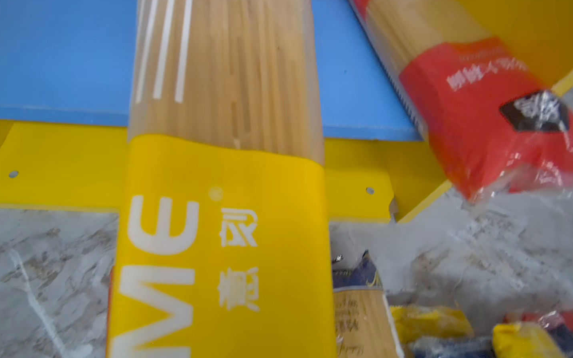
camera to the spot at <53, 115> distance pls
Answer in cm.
17.0 cm
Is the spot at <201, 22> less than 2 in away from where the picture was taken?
no
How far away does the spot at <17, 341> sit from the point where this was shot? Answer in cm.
19.7 cm
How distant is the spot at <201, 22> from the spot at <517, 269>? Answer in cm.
41.6 cm
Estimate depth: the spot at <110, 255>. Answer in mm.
255 mm
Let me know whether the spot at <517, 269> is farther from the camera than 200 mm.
yes
